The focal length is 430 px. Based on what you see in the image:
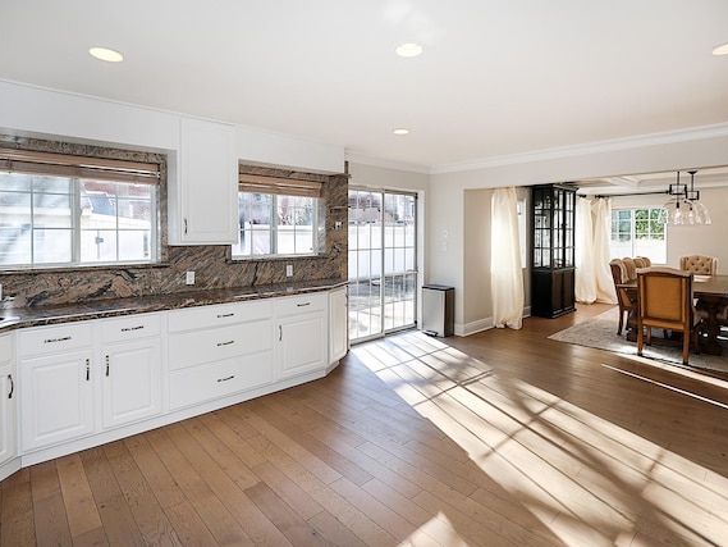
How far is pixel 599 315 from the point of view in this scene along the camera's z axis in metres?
7.68

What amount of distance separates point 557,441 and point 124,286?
3.55 m

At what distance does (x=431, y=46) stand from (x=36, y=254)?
3.15 metres

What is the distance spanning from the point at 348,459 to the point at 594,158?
3.99 metres

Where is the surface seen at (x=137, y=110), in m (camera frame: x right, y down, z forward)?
(-1.75, -1.26, 3.35)

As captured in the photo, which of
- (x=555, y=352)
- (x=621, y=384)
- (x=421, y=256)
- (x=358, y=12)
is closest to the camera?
(x=358, y=12)

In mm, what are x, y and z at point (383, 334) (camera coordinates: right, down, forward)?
(269, 851, 5984)

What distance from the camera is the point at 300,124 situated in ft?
12.9

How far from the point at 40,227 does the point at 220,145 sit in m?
1.52

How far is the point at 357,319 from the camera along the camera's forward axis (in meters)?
5.70

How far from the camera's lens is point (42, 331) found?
2.70 meters

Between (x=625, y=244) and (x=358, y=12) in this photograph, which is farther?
(x=625, y=244)

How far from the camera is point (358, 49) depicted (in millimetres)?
2334

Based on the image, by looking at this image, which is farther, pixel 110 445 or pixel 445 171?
pixel 445 171

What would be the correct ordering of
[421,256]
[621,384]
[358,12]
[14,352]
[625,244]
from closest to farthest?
1. [358,12]
2. [14,352]
3. [621,384]
4. [421,256]
5. [625,244]

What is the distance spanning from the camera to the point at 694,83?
2.86 m

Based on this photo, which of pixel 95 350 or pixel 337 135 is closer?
pixel 95 350

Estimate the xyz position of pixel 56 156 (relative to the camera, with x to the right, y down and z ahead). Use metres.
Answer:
(-2.28, -0.86, 3.21)

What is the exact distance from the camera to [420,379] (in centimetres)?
432

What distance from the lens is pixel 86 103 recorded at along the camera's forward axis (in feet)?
10.2

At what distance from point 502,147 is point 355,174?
5.75 ft

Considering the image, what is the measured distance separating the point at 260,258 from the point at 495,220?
3.85 meters

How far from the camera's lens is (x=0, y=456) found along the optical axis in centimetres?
250
